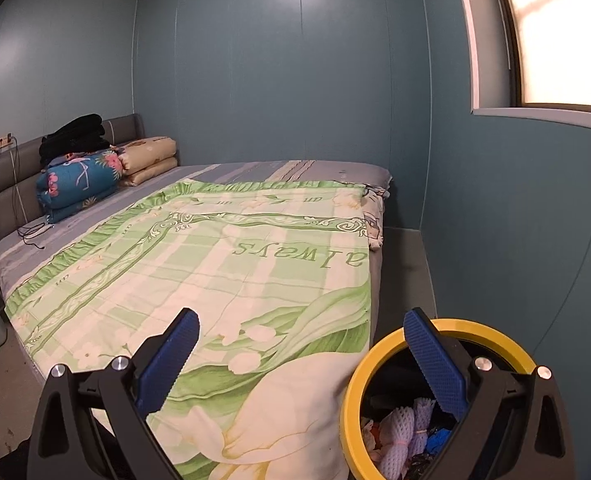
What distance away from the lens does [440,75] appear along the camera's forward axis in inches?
39.63

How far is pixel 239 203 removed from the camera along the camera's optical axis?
96.2 cm

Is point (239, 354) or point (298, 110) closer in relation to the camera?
point (239, 354)

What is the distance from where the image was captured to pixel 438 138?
47.34 inches

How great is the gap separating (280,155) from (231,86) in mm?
697

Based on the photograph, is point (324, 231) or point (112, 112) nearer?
point (324, 231)

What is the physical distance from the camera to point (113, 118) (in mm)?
1765

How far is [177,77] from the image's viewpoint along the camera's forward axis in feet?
5.708

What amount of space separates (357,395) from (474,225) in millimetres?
730

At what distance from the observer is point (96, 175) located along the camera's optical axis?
4.029 feet

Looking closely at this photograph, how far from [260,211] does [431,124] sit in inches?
50.14

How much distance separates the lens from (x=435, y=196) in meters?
1.299

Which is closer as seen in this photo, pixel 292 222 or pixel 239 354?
pixel 239 354

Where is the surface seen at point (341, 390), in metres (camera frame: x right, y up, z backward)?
(0.061, -0.206, -0.299)

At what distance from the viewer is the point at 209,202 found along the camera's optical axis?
39.64 inches

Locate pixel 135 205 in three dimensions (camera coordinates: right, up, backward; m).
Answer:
(-0.837, 0.177, -1.130)

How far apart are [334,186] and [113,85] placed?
245.3 centimetres
